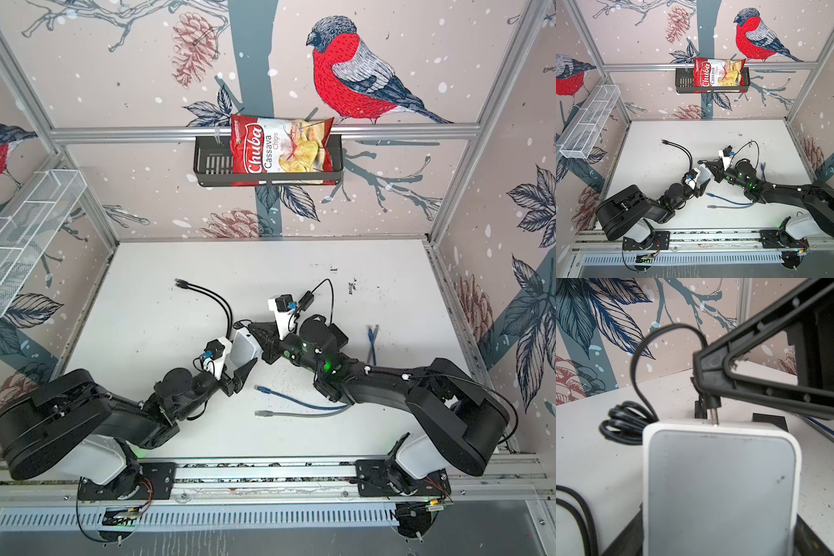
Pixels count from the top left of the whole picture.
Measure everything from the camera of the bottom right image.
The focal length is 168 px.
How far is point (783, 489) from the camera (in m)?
0.072
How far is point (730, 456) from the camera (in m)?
0.072
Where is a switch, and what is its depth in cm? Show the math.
Location: (720, 488)
Edge pixels: (642, 493), (798, 493)
Span in pixels = 798 − 642 = 156 px
Actual span ≈ 6.8 cm
Depth = focal length × actual span / span in pixels = 168 × 6.8 / 156 = 7.3 cm
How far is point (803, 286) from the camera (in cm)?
6.4
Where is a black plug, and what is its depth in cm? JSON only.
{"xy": [711, 402], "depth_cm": 7.8}
